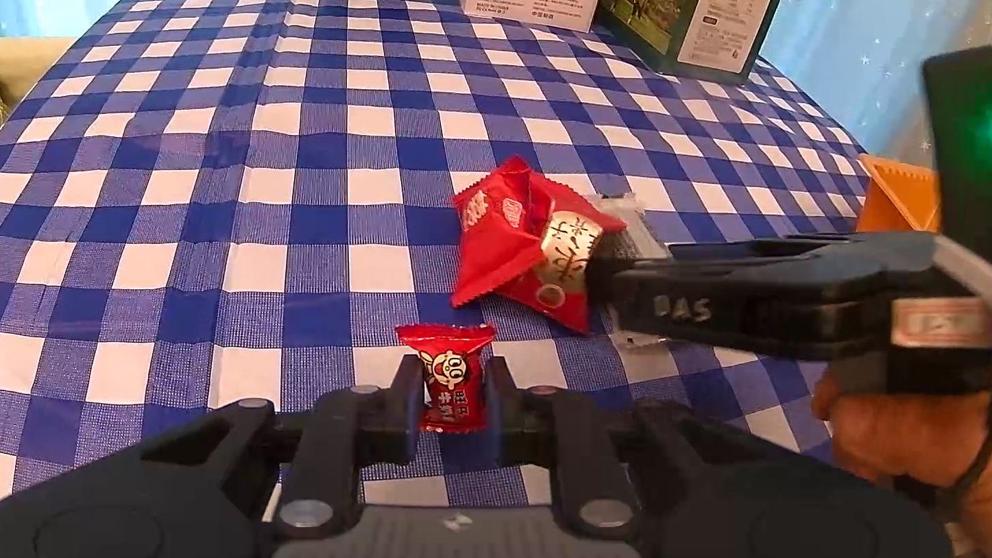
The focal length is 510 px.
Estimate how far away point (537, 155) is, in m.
0.31
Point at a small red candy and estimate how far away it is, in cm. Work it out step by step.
Location: (446, 382)
Opposite edges: (445, 325), (445, 433)
Size in pixels = 433 - 325 = 108 px
Real size ≈ 3.3 cm
Distance = focal length × real size / size in pixels = 510 × 3.3 / 108 = 15.6 cm
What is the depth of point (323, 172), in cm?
26.4
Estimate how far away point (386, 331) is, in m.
0.20
